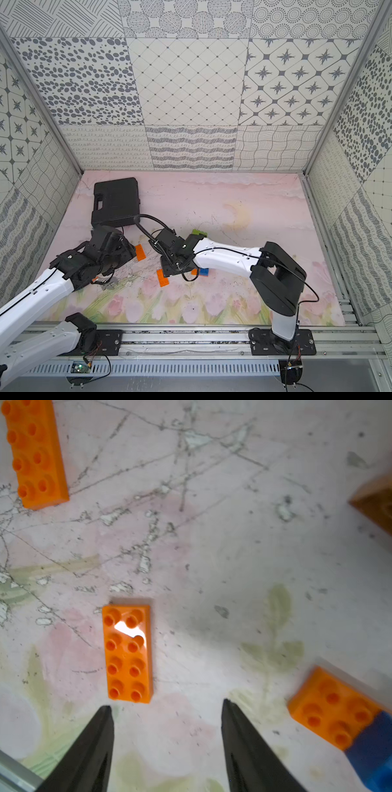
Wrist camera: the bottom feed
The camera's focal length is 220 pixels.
(1) So how far away from us is the orange brick @ (126, 652) in this picture (cm)? Tell me briefly.
Solution: It's 15.0 cm away.
(2) Give the lateral move that would center the gripper on the orange brick @ (126, 652). Answer in cm. Tell me briefly.
Solution: 2.8 cm to the left or so.
